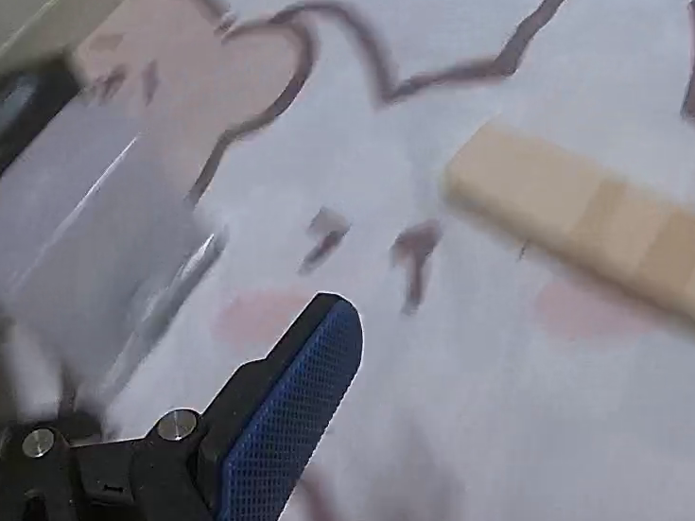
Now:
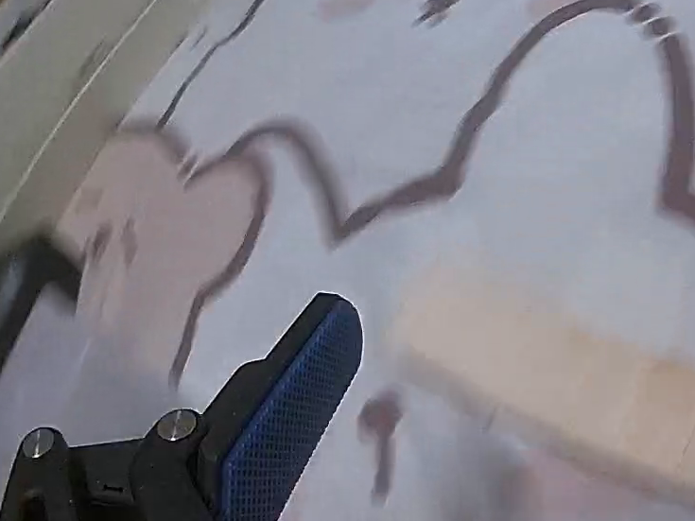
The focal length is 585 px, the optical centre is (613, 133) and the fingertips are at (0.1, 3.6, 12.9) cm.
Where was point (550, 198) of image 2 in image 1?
[591, 93]
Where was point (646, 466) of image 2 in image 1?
[660, 287]
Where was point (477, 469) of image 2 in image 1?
[507, 288]
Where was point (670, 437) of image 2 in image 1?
[683, 268]
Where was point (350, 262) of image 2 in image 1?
[398, 120]
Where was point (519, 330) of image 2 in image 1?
[566, 175]
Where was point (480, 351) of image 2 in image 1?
[530, 188]
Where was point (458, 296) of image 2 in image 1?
[513, 146]
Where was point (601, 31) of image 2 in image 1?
out of view
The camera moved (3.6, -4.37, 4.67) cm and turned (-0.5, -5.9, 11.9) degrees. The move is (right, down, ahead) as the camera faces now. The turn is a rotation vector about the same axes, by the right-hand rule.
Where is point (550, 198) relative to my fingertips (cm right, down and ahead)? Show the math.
In image 1: (591, 93)
Lens distortion: small
Without the rotation = (591, 93) rotated by (0.5, 5.9, -11.9) degrees = (643, 87)
Parallax in y = 87 - 198 = -111 px
Pixels from centre = 87 - 133 = -46 px
Depth = (focal length · move down - pixels from centre · move ahead) / parallax = (585 · (-4.37) - (-46) · 4.67) / (-111) = (-2556.45 - (-214.82)) / (-111) = -2341.63 / (-111) = 21.1 cm
Right of the camera = (x - centre x) · depth / focal length = (550 - 613) · 21.1 / 585 = -2.3 cm
Down from the camera = (y - centre y) · depth / focal length = (198 - 133) · 21.1 / 585 = 2.3 cm
Offset = (right, down, depth) - fingertips = (-2.3, 2.3, 21.1) - (0.1, 3.6, 12.9) = (-2.4, -1.3, 8.2) cm
Is that point where the fingertips would close? no
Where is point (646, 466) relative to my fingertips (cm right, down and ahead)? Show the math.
In image 1: (660, 287)
Lens distortion: too large to triangulate
Depth by eye ≈ 13.5 cm
Right of the camera ≈ 0.9 cm
Down from the camera ≈ 8.7 cm
Offset = (right, down, depth) - fingertips = (0.9, 8.7, 13.5) - (0.1, 3.6, 12.9) = (0.8, 5.1, 0.6) cm
Is that point where the fingertips would close? no
